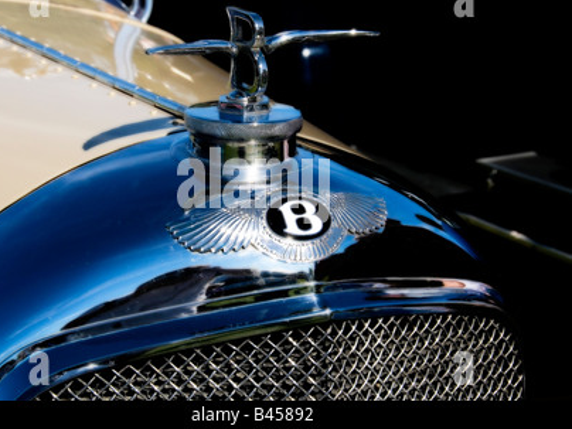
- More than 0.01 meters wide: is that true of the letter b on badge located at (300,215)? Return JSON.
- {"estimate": true}
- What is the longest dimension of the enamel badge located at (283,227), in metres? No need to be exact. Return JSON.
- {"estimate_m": 0.16}
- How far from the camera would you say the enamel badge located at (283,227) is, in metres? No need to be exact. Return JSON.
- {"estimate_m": 0.87}
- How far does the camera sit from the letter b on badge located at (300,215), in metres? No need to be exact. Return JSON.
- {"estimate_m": 0.88}
